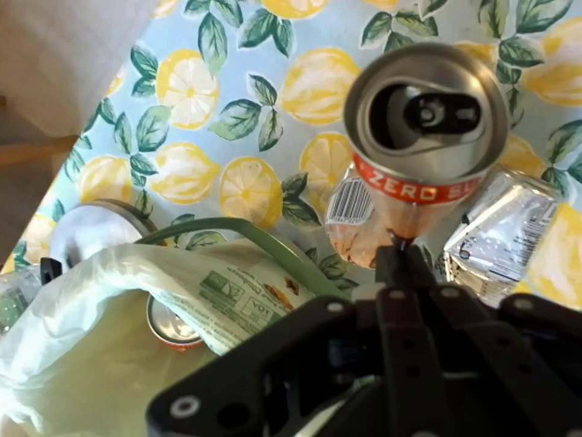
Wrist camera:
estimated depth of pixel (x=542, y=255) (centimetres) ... 37.2
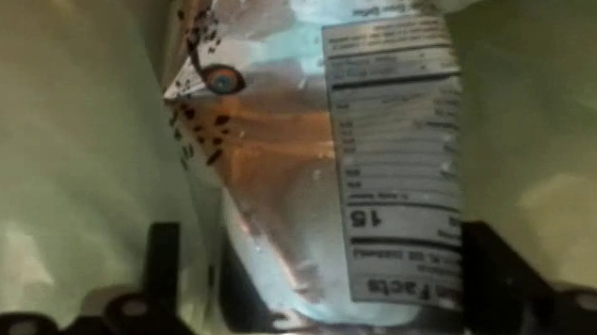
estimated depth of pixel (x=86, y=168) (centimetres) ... 15.0
